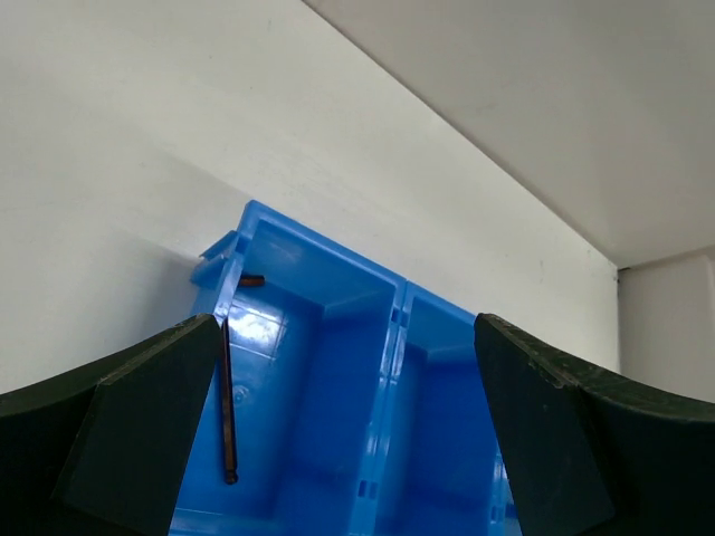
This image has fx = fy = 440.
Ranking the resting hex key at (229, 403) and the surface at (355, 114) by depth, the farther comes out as the surface at (355, 114).
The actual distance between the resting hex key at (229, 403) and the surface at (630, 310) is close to 857mm.
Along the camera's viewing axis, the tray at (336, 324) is 425mm out.
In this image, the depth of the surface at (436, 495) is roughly 437mm.
